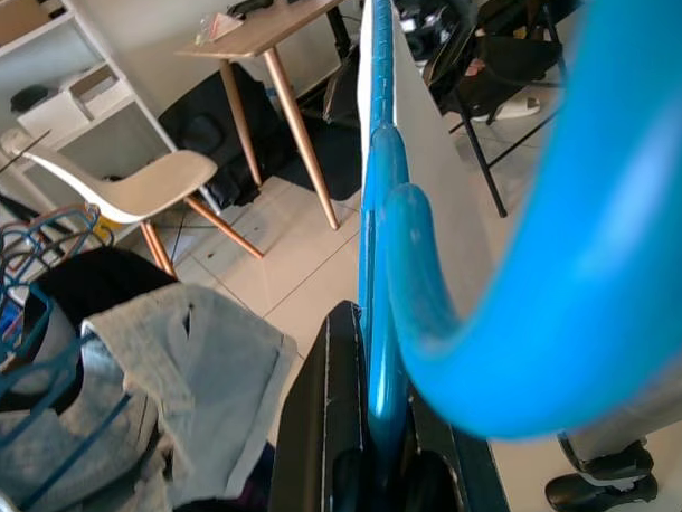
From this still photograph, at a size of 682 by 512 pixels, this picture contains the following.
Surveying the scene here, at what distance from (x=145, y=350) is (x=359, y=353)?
38.0 centimetres

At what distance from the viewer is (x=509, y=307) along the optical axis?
5.1 centimetres

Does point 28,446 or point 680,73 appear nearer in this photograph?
point 680,73

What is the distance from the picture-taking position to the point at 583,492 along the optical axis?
2.690ft

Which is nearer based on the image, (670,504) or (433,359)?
(433,359)

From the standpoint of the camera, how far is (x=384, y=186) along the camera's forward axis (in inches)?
3.69

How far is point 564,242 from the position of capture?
4.8 centimetres

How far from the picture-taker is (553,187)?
49 millimetres

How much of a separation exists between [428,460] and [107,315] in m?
0.41

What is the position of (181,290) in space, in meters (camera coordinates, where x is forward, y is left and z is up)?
(0.468, 0.168, -0.036)

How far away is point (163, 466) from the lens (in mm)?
419

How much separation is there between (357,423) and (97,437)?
0.40 metres

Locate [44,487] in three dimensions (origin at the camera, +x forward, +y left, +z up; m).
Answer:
(0.338, 0.227, -0.177)

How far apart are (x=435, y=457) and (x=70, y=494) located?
0.40 meters

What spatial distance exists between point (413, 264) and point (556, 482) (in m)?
0.99

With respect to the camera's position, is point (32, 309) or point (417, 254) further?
point (32, 309)

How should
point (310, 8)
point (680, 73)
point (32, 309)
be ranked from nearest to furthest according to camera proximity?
point (680, 73), point (32, 309), point (310, 8)

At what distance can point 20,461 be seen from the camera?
333 mm

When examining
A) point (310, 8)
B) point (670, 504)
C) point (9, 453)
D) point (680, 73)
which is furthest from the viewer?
point (310, 8)

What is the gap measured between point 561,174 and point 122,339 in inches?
16.52

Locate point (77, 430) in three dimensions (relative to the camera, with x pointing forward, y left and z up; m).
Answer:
(0.369, 0.220, -0.146)

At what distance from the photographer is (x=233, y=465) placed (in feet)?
1.57

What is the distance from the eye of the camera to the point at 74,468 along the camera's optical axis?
35.7 cm
